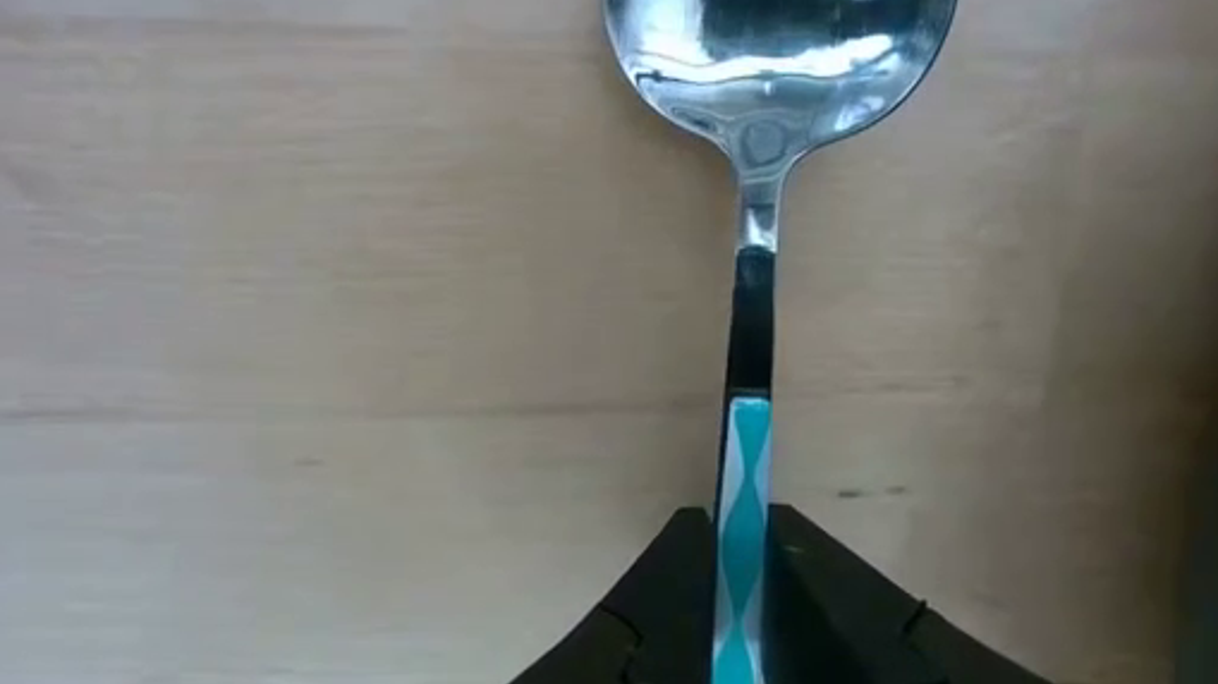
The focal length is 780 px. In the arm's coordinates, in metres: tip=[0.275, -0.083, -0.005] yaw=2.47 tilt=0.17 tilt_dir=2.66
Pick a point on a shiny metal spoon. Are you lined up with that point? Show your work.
Shiny metal spoon: at (774, 49)
Going straight down, the gripper lands at: (707, 515)
Gap right in the image ≈ 0.005 m
Gap up in the image ≈ 0.063 m
Image right, in the arm's axes = (cos(yaw), sin(yaw)) = (cos(2.47), sin(2.47)) = (-0.783, 0.622)
Image up, in the arm's axes = (-sin(yaw), cos(yaw)) = (-0.622, -0.783)
Move = gap right * image right + gap up * image up = 0.005 * (-0.783, 0.622) + 0.063 * (-0.622, -0.783) = (-0.043, -0.046) m
Target = tip + move = (0.275, -0.083) + (-0.043, -0.046) = (0.232, -0.129) m
Length of the move = sqrt((-0.043)^2 + (-0.046)^2) = 0.063 m
Lined up (within 0.02 m)? 0.063 >= 0.02, so no
